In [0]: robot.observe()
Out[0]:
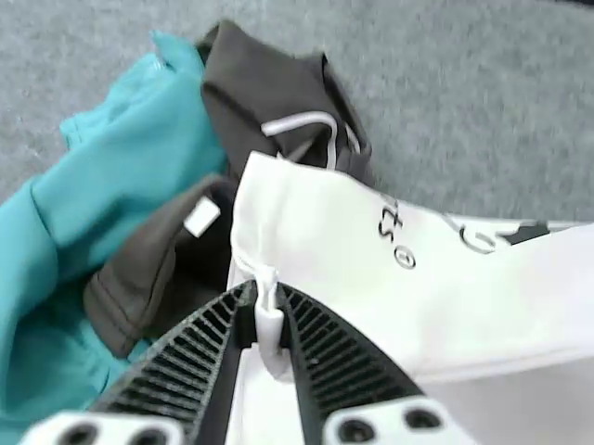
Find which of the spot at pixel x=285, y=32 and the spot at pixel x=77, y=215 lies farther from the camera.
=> The spot at pixel x=285, y=32.
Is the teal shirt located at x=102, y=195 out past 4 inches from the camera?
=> Yep.
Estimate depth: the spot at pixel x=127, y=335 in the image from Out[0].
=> 7.1 inches.
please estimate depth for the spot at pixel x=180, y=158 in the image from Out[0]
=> 8.3 inches.
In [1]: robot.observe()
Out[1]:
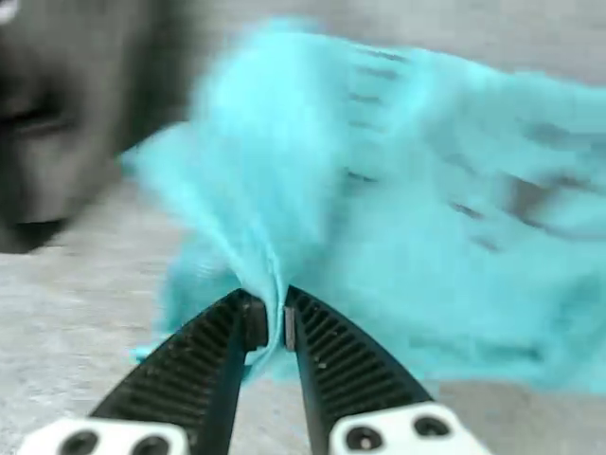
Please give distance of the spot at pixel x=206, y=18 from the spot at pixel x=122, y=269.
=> 4.3 inches.
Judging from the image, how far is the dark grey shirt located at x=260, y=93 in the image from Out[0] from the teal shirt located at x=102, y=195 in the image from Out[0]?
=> 3.6 inches.
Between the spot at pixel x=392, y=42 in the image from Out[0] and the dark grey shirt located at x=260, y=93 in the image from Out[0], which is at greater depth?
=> The spot at pixel x=392, y=42 in the image from Out[0].
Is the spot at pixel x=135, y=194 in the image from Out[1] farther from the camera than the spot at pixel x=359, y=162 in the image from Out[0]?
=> Nope.
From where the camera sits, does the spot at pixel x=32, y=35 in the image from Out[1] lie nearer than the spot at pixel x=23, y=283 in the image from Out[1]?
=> Yep.
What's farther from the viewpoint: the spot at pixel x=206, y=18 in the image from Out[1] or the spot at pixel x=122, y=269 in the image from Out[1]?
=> The spot at pixel x=122, y=269 in the image from Out[1].
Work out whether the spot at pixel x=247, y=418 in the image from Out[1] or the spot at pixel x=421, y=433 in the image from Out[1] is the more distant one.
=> The spot at pixel x=247, y=418 in the image from Out[1].
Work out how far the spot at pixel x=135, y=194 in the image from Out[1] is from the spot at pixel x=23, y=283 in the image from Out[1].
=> 2.8 inches.
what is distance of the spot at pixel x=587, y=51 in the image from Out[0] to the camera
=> 11.2 inches.
